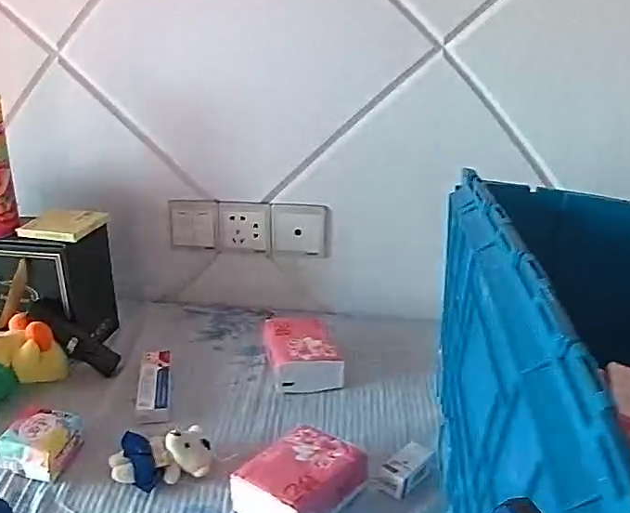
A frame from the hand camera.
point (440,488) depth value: 539 mm.
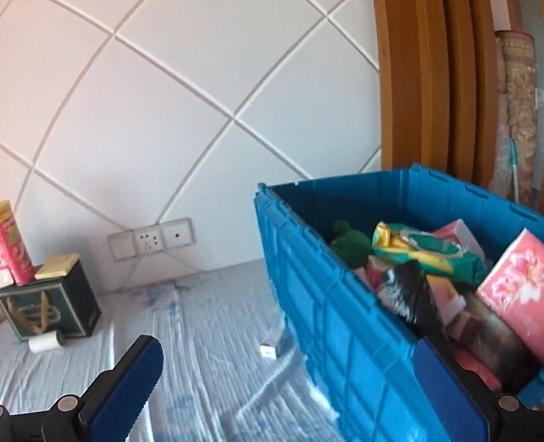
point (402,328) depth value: 206 mm.
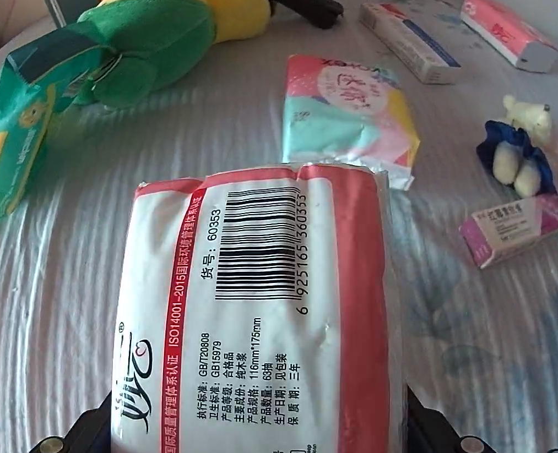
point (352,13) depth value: 325 mm.
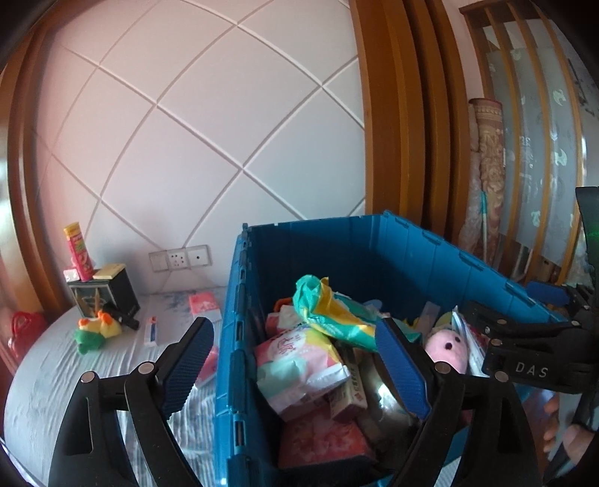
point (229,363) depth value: 165 mm.
